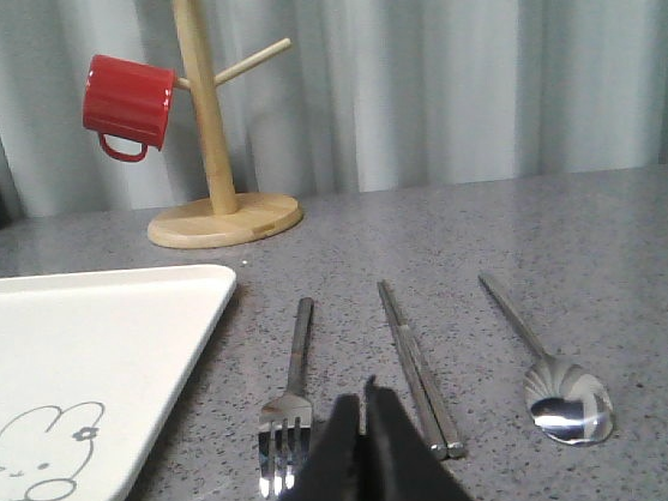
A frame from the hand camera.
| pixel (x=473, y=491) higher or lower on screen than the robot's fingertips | lower |
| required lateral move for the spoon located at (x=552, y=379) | right |
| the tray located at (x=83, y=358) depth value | 35.4 cm |
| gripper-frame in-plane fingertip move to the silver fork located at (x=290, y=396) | left by 3.5 cm, down by 8.0 cm |
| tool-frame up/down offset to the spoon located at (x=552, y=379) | down by 7.7 cm |
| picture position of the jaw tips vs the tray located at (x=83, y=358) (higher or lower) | lower |
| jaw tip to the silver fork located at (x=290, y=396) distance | 16.7 cm |
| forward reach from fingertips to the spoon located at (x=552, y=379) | 15.2 cm |
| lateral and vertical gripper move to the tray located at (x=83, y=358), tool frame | left by 16.7 cm, down by 10.1 cm |
